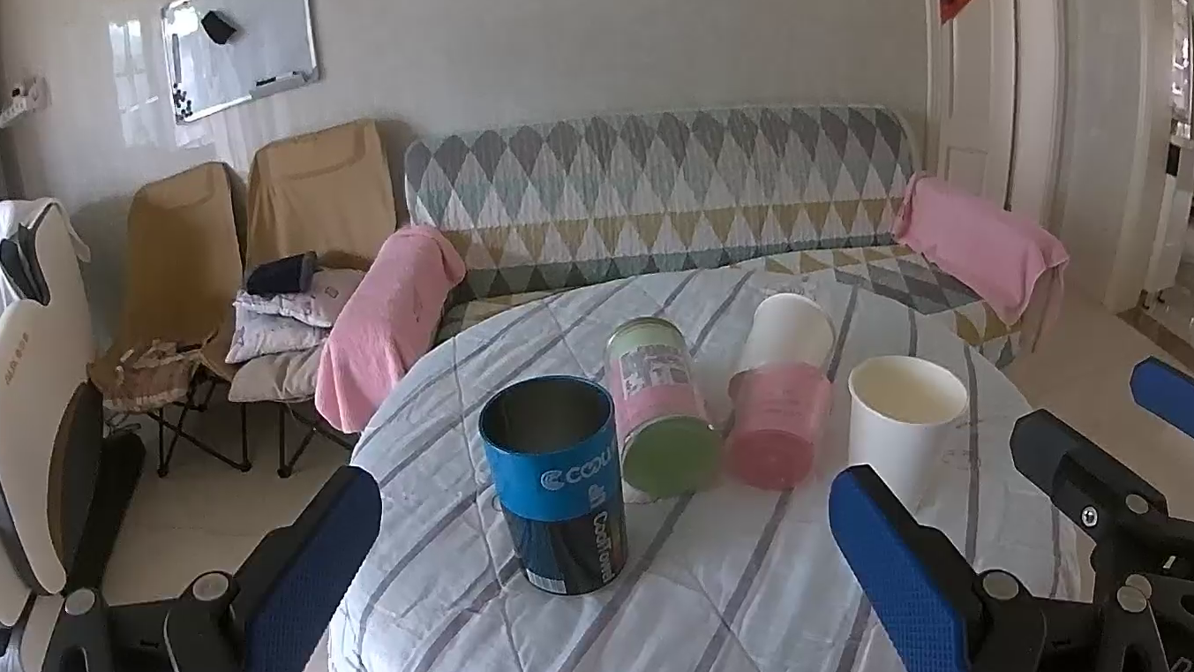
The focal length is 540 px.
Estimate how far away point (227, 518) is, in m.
1.216
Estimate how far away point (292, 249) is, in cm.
147.5
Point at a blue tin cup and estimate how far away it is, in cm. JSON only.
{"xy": [547, 431], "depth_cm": 28.9}
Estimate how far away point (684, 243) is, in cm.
149.6
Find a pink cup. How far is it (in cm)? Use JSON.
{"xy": [782, 403], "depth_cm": 32.3}
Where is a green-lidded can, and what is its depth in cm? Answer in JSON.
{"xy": [669, 447], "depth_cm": 31.7}
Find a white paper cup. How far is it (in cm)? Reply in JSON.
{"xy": [792, 331], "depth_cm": 39.4}
